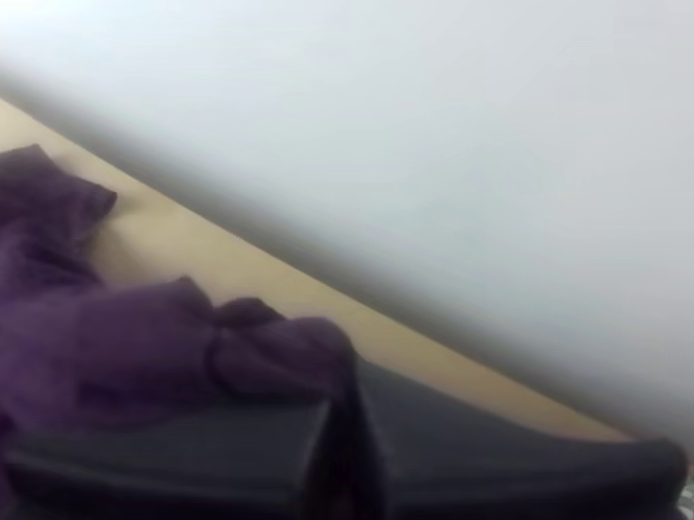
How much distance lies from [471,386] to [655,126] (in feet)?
0.781

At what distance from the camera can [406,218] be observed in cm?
43.4

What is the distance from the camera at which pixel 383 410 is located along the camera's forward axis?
6.3 centimetres

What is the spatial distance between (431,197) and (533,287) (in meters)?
0.127

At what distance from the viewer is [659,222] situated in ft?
1.114

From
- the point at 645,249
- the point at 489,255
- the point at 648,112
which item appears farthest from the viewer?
the point at 489,255

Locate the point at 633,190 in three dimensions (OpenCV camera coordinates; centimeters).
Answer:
(22.8, -5.4, 33.5)

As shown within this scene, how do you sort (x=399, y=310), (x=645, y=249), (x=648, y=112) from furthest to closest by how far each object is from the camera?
(x=399, y=310)
(x=645, y=249)
(x=648, y=112)

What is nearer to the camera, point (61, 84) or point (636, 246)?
point (636, 246)

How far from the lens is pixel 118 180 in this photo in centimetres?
37.1

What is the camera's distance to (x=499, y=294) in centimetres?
44.2

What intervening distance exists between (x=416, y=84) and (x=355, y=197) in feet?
0.406

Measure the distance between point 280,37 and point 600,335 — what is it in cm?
40.3

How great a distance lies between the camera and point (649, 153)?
1.027 feet

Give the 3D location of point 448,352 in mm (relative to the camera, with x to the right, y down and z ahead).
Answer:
(74, 68, 346)

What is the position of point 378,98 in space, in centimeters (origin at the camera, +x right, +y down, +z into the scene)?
(2.5, -13.1, 37.8)

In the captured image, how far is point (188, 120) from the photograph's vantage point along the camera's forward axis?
466 millimetres

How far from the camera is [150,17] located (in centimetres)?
41.1

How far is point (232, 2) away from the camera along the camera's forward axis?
0.372 meters

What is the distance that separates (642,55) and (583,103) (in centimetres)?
6.1

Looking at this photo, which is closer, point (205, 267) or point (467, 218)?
point (205, 267)

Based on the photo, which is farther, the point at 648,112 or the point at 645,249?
the point at 645,249

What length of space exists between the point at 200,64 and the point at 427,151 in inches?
9.09
